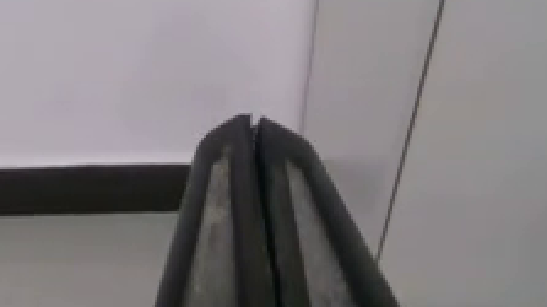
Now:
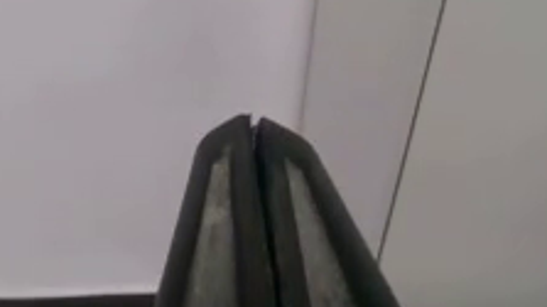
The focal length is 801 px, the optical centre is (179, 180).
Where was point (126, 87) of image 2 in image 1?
out of view
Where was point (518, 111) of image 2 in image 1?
out of view
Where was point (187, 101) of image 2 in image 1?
out of view
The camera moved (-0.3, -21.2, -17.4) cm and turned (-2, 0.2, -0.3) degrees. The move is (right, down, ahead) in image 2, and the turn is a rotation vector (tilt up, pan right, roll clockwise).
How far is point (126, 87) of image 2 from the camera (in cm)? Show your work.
In image 1: out of view, so can't triangulate
Depth by eye ~ 90.1 cm
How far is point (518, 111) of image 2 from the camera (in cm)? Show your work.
In image 1: out of view, so can't triangulate
Depth by eye ~ 56.4 cm
